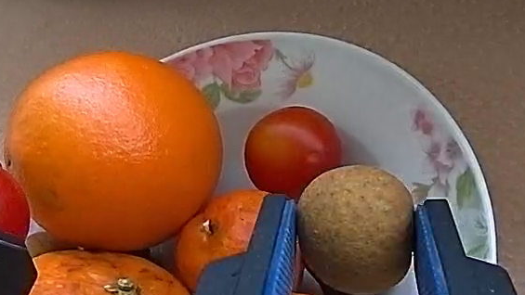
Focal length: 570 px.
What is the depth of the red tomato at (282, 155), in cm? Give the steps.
Actual span ≈ 3.2 cm
Opposite edges: (249, 179), (330, 121)
Span in the image = √((330 - 249)² + (179 - 121)²) = 100 px
Distance = focal length · actual span / span in the image = 570 · 3.2 / 100 = 18.2 cm
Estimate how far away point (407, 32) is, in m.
0.223
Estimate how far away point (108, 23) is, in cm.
29.2
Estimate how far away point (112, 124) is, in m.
0.148
